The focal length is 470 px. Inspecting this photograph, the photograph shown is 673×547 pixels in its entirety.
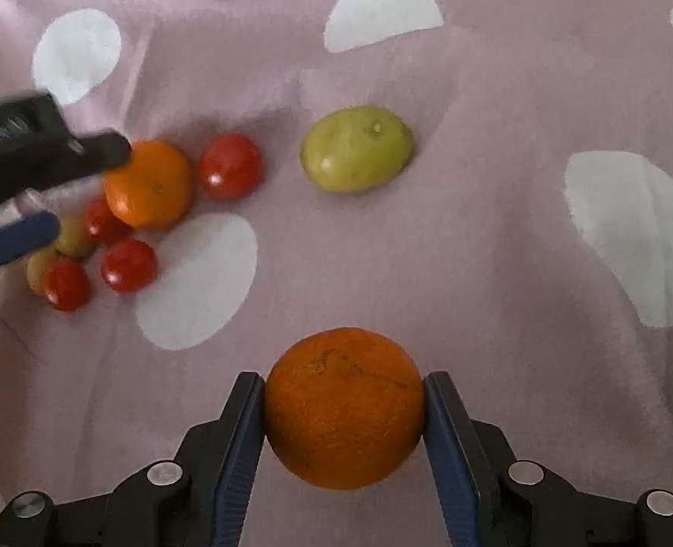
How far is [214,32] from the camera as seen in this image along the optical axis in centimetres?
25.6

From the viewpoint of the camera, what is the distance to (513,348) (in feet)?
0.453

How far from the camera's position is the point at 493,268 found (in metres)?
0.151

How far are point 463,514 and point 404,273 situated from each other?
0.109 meters

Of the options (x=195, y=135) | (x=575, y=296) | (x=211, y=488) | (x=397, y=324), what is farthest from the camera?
(x=195, y=135)

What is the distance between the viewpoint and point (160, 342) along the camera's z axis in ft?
0.659

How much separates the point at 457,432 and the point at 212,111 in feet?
0.639

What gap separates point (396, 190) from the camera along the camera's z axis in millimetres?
193

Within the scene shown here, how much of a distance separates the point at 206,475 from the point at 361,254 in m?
0.121

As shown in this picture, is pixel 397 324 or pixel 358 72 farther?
pixel 358 72

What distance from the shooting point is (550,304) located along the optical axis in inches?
5.08

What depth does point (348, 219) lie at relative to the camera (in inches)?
7.79

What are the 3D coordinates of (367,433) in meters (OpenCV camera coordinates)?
(0.007, 0.035, 0.101)

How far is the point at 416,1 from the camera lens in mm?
234

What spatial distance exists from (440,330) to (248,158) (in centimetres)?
12.2

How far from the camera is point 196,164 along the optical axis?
0.234 meters

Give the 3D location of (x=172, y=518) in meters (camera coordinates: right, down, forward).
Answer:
(-0.029, 0.043, 0.072)

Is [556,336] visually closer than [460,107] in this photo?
Yes

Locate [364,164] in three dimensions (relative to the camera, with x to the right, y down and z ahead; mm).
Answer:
(11, -43, 183)

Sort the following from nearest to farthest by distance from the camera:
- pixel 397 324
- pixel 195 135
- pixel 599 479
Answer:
pixel 599 479 → pixel 397 324 → pixel 195 135

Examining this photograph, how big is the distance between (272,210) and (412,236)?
70 mm

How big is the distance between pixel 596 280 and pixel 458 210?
0.064m

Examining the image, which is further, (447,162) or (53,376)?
(53,376)
